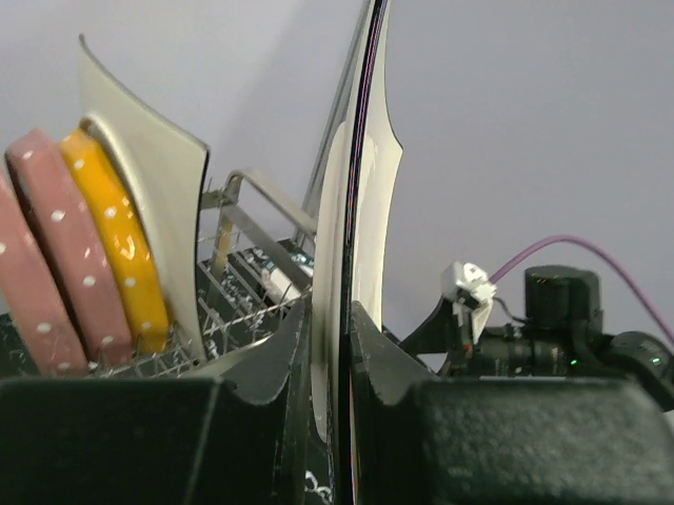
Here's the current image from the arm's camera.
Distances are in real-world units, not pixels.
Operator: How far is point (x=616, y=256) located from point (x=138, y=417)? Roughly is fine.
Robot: about 79 centimetres
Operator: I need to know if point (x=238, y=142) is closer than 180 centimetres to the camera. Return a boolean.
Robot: true
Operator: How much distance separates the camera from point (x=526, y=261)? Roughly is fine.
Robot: about 77 centimetres
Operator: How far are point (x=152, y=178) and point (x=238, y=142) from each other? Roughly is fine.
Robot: about 61 centimetres
